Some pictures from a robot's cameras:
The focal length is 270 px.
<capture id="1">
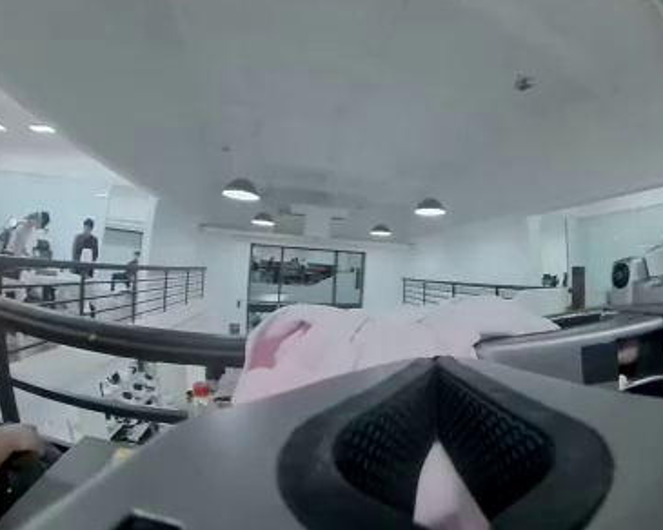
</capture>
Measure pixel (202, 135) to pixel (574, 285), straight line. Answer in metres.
5.73

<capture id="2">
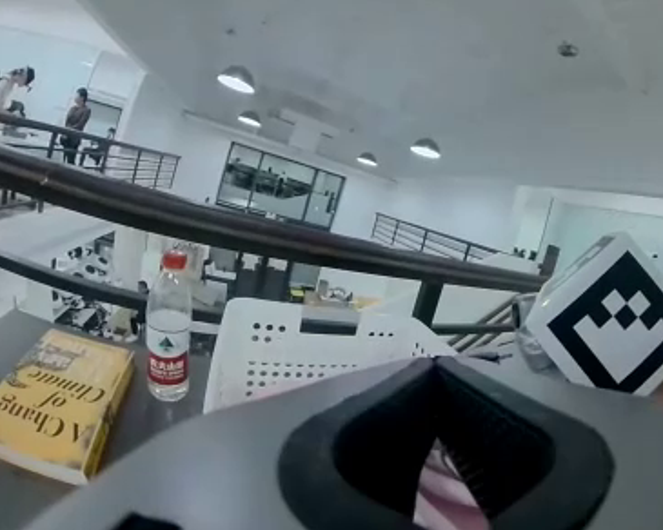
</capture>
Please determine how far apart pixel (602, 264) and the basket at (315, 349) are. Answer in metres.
0.34

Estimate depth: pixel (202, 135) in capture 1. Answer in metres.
4.09

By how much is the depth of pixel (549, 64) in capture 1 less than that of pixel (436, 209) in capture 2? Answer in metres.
3.38

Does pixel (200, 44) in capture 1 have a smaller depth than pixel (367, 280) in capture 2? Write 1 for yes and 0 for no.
1

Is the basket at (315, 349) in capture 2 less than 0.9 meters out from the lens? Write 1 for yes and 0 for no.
1

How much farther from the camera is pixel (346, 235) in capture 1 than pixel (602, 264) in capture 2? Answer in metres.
6.16

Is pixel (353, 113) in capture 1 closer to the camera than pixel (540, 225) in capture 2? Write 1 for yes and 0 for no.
1

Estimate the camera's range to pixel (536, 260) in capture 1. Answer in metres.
3.42

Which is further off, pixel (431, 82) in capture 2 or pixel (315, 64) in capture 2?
pixel (315, 64) in capture 2

